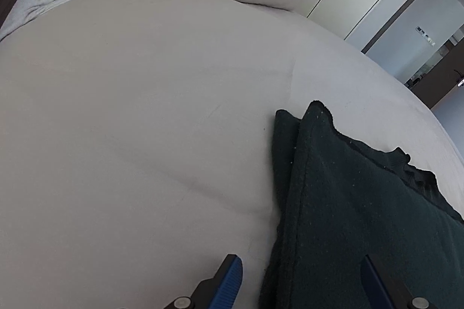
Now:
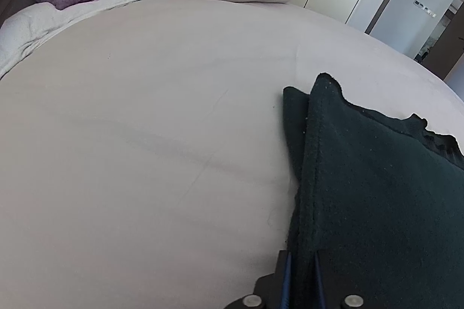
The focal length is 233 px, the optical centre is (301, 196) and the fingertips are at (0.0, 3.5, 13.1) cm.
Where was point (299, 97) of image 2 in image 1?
[291, 123]
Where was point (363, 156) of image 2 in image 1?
[345, 191]
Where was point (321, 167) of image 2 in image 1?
[305, 201]
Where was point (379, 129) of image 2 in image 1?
[363, 163]
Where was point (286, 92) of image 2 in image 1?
[278, 115]
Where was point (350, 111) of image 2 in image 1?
[338, 142]
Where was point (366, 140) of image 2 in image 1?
[350, 175]
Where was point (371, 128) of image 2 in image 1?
[355, 162]
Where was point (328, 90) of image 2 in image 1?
[319, 119]
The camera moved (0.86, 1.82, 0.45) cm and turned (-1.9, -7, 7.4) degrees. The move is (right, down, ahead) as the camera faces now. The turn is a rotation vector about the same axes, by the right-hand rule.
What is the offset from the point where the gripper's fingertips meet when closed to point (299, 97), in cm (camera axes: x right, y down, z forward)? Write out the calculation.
In image 1: (291, 123)
Lens distortion: too large to triangulate
Depth by eye ≈ 22.5 cm
Right of the camera ≈ -0.2 cm
Down from the camera ≈ -10.3 cm
From the fingertips = (right, down, depth) - fingertips = (-0.2, -10.3, 22.5) - (0.0, 3.5, 13.1) = (-0.2, -13.8, 9.4) cm
Would closing now pinch that exact spot? no
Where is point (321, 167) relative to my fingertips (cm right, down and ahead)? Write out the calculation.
In image 1: (305, 201)
Lens distortion: small
Without the rotation = (305, 201) rotated by (1.9, 7, -7.4) degrees = (334, 191)
Parallax in y = 191 - 167 = 24 px
Pixels from centre = 191 - 196 = -5 px
Depth = (focal length × move down - pixels from centre × move ahead) / parallax = (233 × 1.82 - (-5) × 0.45) / 24 = (424.06 - (-2.25)) / 24 = 426.31 / 24 = 17.8 cm
Right of the camera = (x - centre x) × depth / focal length = (321 - 301) × 17.8 / 233 = 1.5 cm
Down from the camera = (y - centre y) × depth / focal length = (167 - 196) × 17.8 / 233 = -2.2 cm
From the fingertips = (right, down, depth) - fingertips = (1.5, -2.2, 17.8) - (0.0, 3.5, 13.1) = (1.5, -5.7, 4.7) cm
Would closing now pinch that exact spot? no
